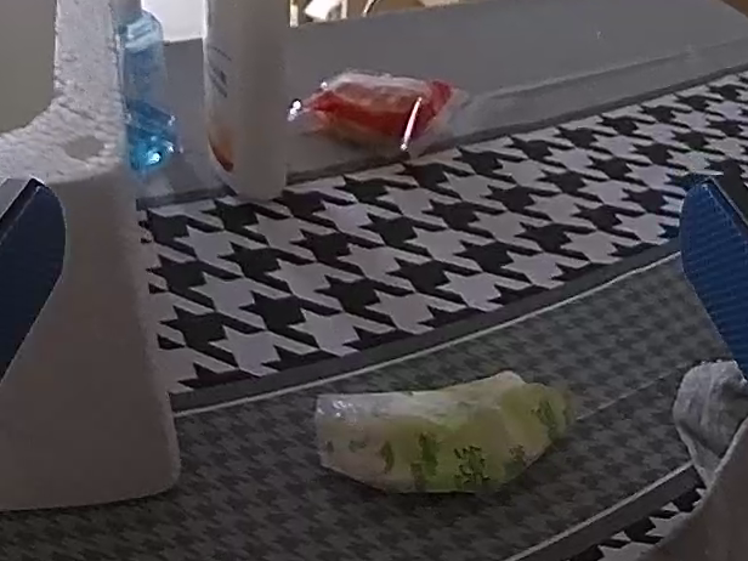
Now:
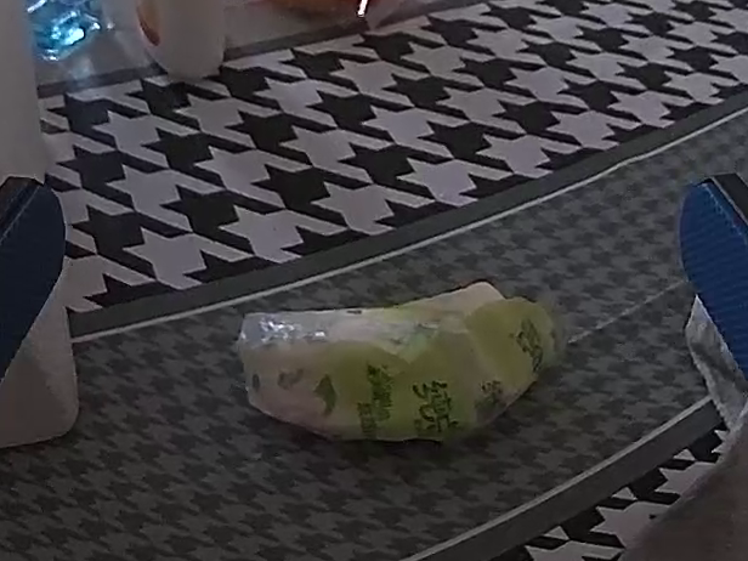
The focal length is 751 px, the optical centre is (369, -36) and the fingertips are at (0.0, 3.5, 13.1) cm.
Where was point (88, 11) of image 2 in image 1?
[165, 137]
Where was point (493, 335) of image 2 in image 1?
[518, 411]
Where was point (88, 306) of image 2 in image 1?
[182, 388]
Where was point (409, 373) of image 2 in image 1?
[452, 440]
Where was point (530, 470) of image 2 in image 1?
[545, 517]
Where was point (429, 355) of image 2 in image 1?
[468, 425]
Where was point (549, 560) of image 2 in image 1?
out of view
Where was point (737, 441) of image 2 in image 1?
[714, 492]
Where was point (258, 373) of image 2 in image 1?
[331, 440]
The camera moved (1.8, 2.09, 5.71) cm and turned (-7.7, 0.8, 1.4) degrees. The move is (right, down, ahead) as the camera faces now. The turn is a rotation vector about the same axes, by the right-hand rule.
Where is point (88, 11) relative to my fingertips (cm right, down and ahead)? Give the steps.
Match in image 1: (165, 137)
Lens distortion: too large to triangulate
Depth by eye ≈ 32.6 cm
Right of the camera ≈ -12.9 cm
Down from the camera ≈ 2.2 cm
Offset = (right, down, depth) - fingertips = (-12.9, 2.2, 32.6) - (0.0, 3.5, 13.1) = (-12.9, -1.3, 19.5) cm
Between the fingers? no
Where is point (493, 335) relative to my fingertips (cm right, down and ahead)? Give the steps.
Match in image 1: (518, 411)
Lens distortion: too large to triangulate
Depth by eye ≈ 18.6 cm
Right of the camera ≈ 3.4 cm
Down from the camera ≈ 10.2 cm
Offset = (right, down, depth) - fingertips = (3.4, 10.2, 18.6) - (0.0, 3.5, 13.1) = (3.4, 6.7, 5.5) cm
Between the fingers? no
